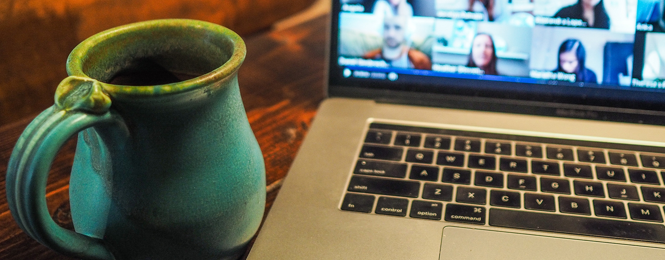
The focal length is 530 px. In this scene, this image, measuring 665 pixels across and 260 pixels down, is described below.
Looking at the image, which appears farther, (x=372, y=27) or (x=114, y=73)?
(x=372, y=27)

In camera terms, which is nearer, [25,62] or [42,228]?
[42,228]

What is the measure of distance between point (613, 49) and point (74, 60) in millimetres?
437

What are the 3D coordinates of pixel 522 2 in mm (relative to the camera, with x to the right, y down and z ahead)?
(176, -118, 481)

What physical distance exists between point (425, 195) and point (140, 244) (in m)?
0.21

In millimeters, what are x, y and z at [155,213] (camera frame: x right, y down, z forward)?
(-98, 46, 298)

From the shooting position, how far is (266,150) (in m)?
0.50

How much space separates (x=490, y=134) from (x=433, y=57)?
0.30 feet

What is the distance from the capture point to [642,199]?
0.39 metres

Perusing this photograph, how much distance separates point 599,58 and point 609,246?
20cm

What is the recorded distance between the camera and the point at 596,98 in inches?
19.1

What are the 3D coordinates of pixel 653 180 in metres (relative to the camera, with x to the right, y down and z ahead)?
(0.26, 0.04, 0.41)

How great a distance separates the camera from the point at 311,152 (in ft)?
1.54

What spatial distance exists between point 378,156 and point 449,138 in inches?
2.7

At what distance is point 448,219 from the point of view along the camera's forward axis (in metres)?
0.38

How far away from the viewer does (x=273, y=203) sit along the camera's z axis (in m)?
0.41

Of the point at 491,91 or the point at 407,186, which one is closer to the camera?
the point at 407,186

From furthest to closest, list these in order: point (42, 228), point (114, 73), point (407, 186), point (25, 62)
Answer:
point (25, 62)
point (407, 186)
point (114, 73)
point (42, 228)

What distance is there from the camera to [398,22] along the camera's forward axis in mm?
505

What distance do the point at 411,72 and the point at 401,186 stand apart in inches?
5.6

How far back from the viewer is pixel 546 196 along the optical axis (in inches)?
15.7

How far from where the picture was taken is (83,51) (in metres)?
0.30

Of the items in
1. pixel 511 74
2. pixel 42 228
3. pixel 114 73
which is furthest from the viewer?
pixel 511 74
